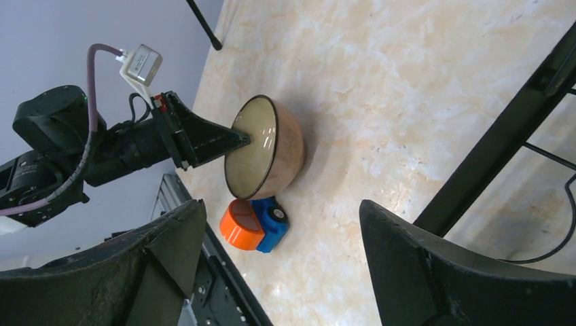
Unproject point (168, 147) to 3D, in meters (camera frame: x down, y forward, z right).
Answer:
(-0.022, 0.355, -0.145)

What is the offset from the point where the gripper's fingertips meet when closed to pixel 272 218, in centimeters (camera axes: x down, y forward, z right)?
(4.7, 22.5, -1.7)

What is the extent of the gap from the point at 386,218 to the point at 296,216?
0.271m

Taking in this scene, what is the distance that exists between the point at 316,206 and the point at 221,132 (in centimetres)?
15.8

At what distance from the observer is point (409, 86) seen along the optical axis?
11.00 inches

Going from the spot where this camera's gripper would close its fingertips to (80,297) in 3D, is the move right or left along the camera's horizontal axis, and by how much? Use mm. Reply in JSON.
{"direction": "left", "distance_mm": 38}

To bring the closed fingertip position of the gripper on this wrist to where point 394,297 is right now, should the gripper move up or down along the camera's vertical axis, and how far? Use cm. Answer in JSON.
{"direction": "down", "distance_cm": 2.6}

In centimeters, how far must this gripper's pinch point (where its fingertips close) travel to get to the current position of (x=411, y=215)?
16.3

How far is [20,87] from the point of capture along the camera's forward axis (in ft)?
1.863

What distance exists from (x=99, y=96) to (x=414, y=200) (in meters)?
0.679

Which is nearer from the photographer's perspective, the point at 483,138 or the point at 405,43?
the point at 483,138

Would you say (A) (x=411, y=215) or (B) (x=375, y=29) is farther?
(B) (x=375, y=29)

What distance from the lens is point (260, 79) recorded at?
49.0cm

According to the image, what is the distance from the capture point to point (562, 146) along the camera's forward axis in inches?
7.45

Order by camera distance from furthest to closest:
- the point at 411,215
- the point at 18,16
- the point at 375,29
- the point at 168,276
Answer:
the point at 18,16 → the point at 375,29 → the point at 411,215 → the point at 168,276

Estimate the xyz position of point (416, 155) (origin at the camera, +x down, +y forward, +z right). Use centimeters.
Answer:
(-0.9, 26.6, 11.7)

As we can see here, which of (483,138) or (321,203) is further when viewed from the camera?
(321,203)

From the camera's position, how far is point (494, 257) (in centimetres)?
20.9

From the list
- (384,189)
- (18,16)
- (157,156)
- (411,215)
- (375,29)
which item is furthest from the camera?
(18,16)

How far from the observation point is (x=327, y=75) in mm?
369

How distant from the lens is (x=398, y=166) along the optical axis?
278 millimetres

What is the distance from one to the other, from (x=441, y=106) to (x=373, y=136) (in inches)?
2.76

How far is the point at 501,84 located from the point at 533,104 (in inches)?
2.67

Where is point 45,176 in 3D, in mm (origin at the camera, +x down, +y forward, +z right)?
(13, 327, -274)

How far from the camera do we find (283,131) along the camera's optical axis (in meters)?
0.322

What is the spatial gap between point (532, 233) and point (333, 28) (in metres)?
0.299

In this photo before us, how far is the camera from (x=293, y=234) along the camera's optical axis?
0.379 m
